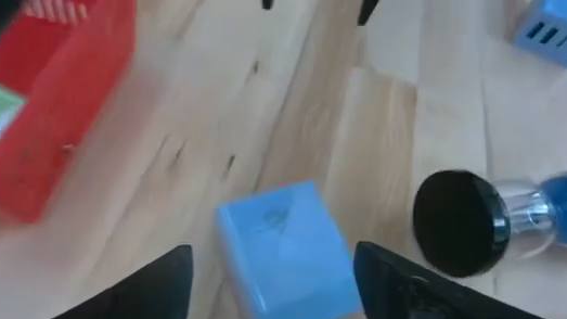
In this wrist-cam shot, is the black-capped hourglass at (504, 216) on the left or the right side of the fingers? right
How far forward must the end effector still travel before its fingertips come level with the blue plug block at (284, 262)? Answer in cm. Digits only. 2.9
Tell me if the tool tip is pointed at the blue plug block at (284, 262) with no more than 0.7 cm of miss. No
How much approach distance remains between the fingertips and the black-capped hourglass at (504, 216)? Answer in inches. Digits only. 1.0
